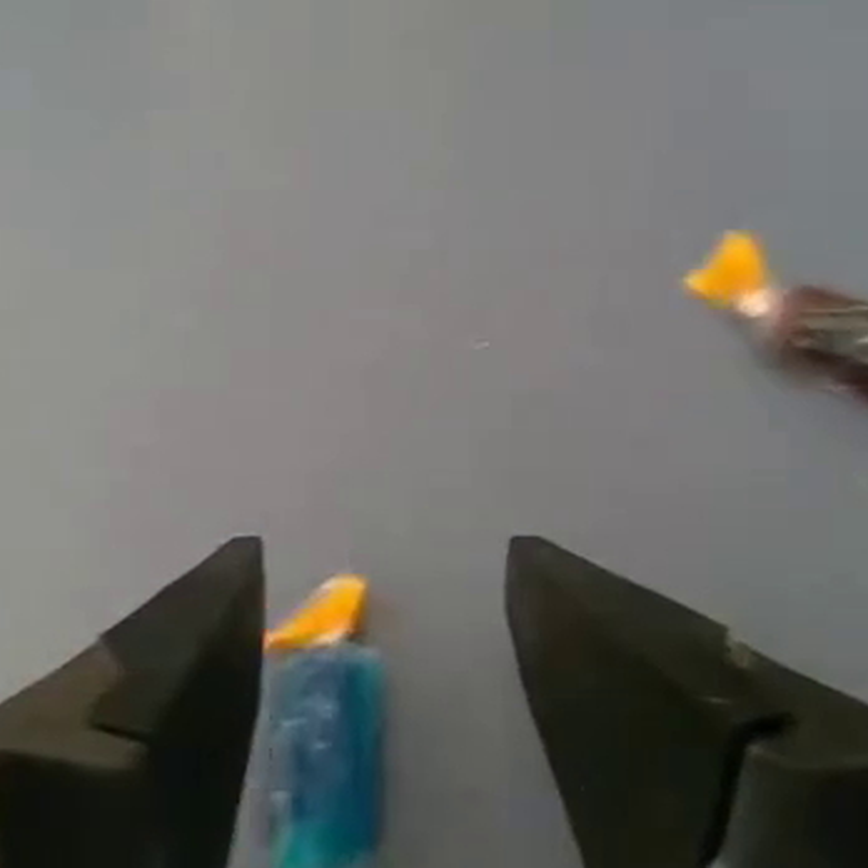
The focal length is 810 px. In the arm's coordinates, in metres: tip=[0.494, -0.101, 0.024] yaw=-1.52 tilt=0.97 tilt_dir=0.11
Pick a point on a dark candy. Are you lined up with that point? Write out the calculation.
Dark candy: at (854, 332)
Where the gripper would land, going straight down: (393, 645)
Gap right in the picture ≈ 0.086 m
Gap up in the picture ≈ 0.053 m
Picture right, in the arm's axes = (cos(yaw), sin(yaw)) = (cos(-1.52), sin(-1.52)) = (0.051, -0.999)
Picture up, in the arm's axes = (-sin(yaw), cos(yaw)) = (0.999, 0.051)
Move = gap right × picture right + gap up × picture up = 0.086 × (0.051, -0.999) + 0.053 × (0.999, 0.051) = (0.057, -0.083) m
New position = tip + move = (0.494, -0.101) + (0.057, -0.083) = (0.551, -0.184) m
Distance to move = √(0.057² + (-0.083)²) = 0.101 m
Lined up (within 0.02 m)? 0.101 ≥ 0.02, so no
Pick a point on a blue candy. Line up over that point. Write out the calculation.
Blue candy: at (323, 729)
Where the gripper would land, going straight down: (393, 645)
Gap right in the picture ≈ -0.011 m
Gap up in the picture ≈ -0.014 m
Picture right, in the arm's axes = (cos(yaw), sin(yaw)) = (cos(-1.52), sin(-1.52)) = (0.051, -0.999)
Picture up, in the arm's axes = (-sin(yaw), cos(yaw)) = (0.999, 0.051)
Move = gap right × picture right + gap up × picture up = -0.011 × (0.051, -0.999) + (-0.014) × (0.999, 0.051) = (-0.015, 0.010) m
New position = tip + move = (0.494, -0.101) + (-0.015, 0.010) = (0.479, -0.091) m
Distance to move = √((-0.015)² + 0.010²) = 0.018 m
Lined up to begin with (within 0.02 m)? 0.018 < 0.02, so yes
